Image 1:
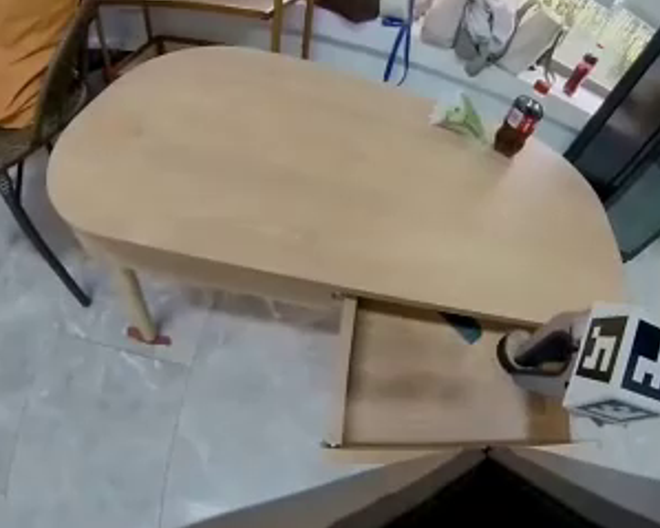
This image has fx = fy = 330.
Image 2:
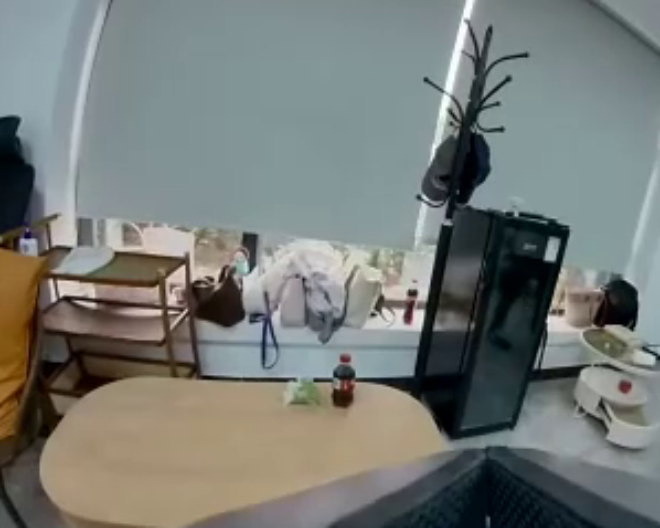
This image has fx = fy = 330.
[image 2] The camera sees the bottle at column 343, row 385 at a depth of 92.3 centimeters.
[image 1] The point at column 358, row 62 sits 118.6 centimeters from the camera.
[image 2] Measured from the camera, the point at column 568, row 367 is 180.0 centimeters away.
